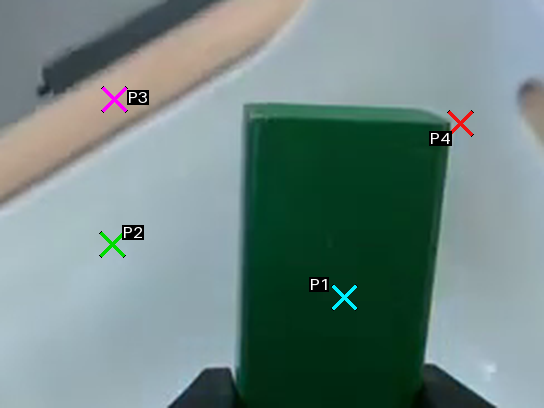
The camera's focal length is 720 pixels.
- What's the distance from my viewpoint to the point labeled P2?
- I'd say 20.5 cm.
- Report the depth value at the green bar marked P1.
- Maybe 9.0 cm.
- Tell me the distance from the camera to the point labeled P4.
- Roughly 19.1 cm from the viewpoint.
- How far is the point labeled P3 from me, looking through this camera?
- I'd estimate 21.7 cm.
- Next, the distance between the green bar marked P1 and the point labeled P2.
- About 12.7 cm, straight-line.
